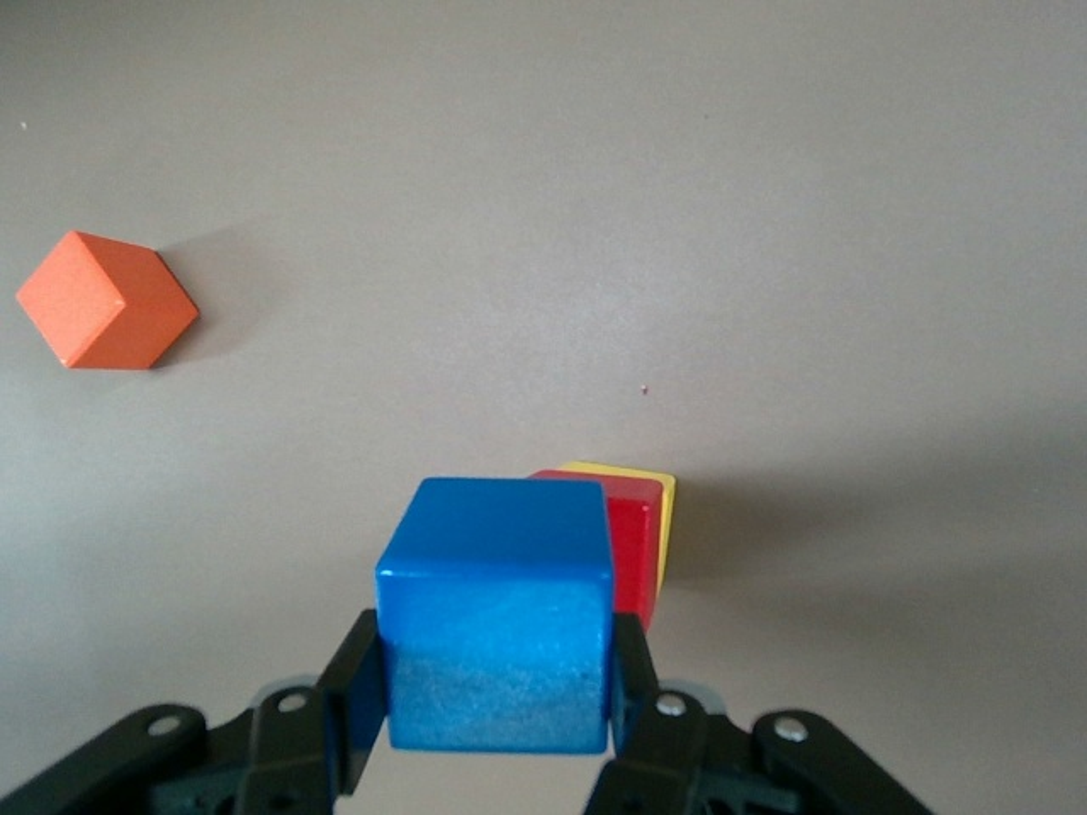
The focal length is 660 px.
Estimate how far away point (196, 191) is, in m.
0.372
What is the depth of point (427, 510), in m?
0.166
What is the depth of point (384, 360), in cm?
34.3
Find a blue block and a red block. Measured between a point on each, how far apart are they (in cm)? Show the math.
Blue block: at (496, 564), depth ≈ 14.1 cm
Red block: at (636, 500), depth ≈ 20.9 cm
Offset across the image ≈ 3.9 cm
Depth offset = 20.9 - 14.1 = 6.8 cm
Total distance = √(offset across the image² + depth offset²) = √(3.9² + 6.8²) = 7.8 cm
